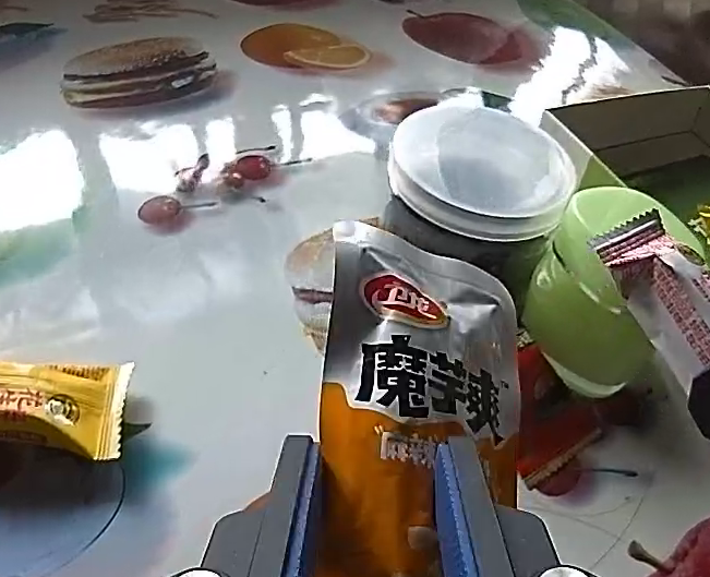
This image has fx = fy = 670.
more distant: the point at (216, 463) or the point at (502, 76): the point at (502, 76)
distance between the yellow snack packet at (15, 412) and the point at (608, 211): 208 mm
sensor-to-yellow snack packet at (15, 412) distance: 191 mm
the point at (694, 156) observed depth: 363 mm
deeper object, the point at (578, 81) vs the point at (608, 211): the point at (578, 81)
